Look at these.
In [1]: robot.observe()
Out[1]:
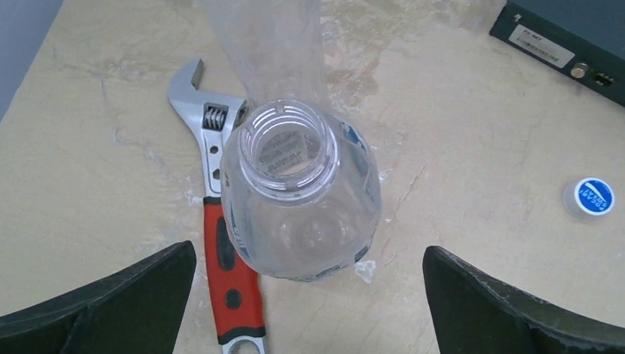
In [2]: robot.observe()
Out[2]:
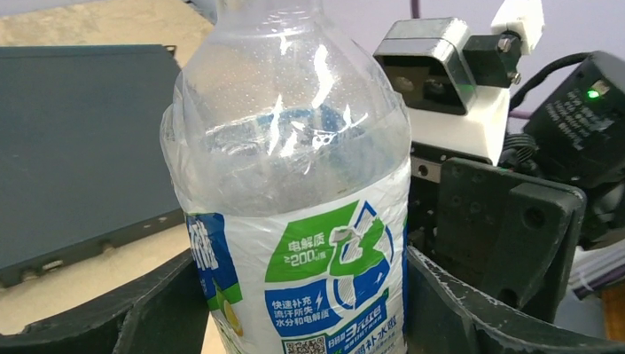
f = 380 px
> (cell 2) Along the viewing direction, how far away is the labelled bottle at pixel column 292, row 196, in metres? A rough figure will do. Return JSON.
{"estimate_m": 0.08}
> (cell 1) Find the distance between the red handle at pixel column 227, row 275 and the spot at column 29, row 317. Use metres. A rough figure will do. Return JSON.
{"estimate_m": 0.20}
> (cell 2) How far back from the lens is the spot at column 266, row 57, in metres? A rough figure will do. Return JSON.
{"estimate_m": 0.09}
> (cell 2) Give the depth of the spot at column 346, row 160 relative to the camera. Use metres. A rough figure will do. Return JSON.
{"estimate_m": 0.09}
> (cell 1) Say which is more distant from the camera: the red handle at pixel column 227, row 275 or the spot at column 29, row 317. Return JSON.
{"estimate": "red handle at pixel column 227, row 275"}
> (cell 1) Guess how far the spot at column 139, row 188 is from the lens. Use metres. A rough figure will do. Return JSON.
{"estimate_m": 0.32}
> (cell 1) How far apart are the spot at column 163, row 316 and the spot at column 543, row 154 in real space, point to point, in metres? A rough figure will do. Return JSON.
{"estimate_m": 0.30}
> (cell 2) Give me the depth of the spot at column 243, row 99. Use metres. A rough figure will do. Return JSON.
{"estimate_m": 0.08}
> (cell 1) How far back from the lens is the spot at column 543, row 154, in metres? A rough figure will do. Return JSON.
{"estimate_m": 0.30}
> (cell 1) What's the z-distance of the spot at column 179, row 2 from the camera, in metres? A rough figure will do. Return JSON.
{"estimate_m": 0.37}
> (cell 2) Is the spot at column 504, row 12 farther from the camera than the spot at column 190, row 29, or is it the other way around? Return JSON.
{"estimate": "spot at column 190, row 29"}
